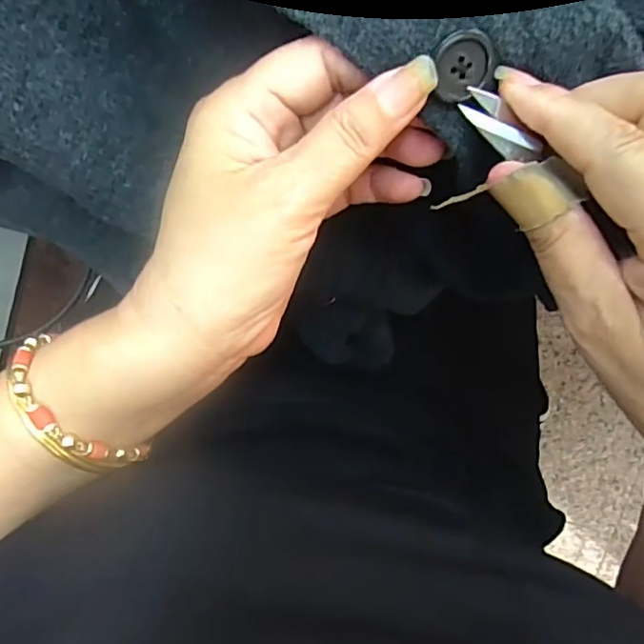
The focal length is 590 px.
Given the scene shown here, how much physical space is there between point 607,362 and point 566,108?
8.1cm

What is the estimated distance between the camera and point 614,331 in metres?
0.186

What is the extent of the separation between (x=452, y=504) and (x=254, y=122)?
181 millimetres

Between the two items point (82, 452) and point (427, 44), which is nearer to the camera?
point (427, 44)

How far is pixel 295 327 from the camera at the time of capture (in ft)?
1.116

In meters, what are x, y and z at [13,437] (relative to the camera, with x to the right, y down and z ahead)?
(-0.111, 0.042, 0.213)

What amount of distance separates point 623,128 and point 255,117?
0.112 meters

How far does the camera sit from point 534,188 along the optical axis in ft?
0.619

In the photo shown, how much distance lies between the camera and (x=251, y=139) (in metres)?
0.190

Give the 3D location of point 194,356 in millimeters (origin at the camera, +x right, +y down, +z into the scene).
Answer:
(-42, 11, 195)

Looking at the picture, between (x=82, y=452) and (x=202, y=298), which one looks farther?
(x=82, y=452)

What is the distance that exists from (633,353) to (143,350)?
15.5 centimetres

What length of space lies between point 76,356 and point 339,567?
0.381ft

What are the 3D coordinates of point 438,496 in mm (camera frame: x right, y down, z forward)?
(53, 79, 267)

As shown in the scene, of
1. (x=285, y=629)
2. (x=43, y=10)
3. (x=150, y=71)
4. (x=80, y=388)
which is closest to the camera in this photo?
(x=285, y=629)

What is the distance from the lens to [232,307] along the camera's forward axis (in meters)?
0.189

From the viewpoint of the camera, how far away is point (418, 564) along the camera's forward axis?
21.2 centimetres

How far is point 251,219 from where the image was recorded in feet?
0.594

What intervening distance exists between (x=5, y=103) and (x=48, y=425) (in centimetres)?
11.7

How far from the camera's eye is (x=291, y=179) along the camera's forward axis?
0.181 metres

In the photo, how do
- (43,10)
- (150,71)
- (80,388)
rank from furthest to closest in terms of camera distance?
(150,71), (43,10), (80,388)

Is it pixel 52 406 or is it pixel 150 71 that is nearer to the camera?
pixel 52 406

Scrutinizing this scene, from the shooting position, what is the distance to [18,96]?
217mm
